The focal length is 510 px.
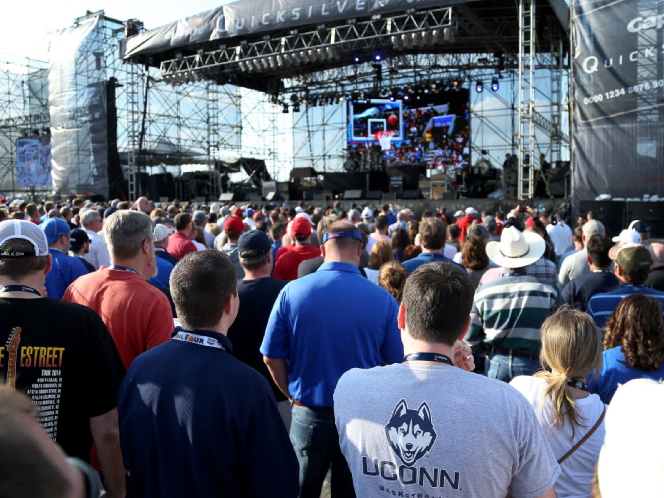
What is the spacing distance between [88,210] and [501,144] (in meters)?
20.7

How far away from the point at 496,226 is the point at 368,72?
17286mm

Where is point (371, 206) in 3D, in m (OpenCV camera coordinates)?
(1.42, -1.52, 18.25)

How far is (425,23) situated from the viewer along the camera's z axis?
576 inches

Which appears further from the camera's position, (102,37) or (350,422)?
(102,37)

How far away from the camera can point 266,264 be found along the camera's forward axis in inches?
133

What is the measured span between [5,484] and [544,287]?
3234 millimetres

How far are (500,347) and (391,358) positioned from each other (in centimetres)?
100

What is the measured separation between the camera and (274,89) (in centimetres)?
2583

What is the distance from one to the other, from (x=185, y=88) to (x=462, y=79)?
1304 centimetres

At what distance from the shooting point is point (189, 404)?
1.65m

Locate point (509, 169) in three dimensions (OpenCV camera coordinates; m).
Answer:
(6.65, -2.96, 19.04)

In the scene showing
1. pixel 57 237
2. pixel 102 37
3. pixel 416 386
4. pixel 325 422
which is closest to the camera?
pixel 416 386

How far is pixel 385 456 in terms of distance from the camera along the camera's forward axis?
1.51 meters

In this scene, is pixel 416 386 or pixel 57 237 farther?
pixel 57 237

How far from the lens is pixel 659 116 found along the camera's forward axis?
10.5m

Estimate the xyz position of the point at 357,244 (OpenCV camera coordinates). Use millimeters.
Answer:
(148, -25, 2948)

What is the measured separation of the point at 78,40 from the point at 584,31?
20.0m

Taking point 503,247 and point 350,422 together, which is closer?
point 350,422

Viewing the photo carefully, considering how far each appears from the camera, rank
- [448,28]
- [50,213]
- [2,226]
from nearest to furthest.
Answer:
[2,226], [50,213], [448,28]

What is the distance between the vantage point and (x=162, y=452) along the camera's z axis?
5.53 feet

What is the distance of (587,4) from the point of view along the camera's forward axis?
10.9 metres

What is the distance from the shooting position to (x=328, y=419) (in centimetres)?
266
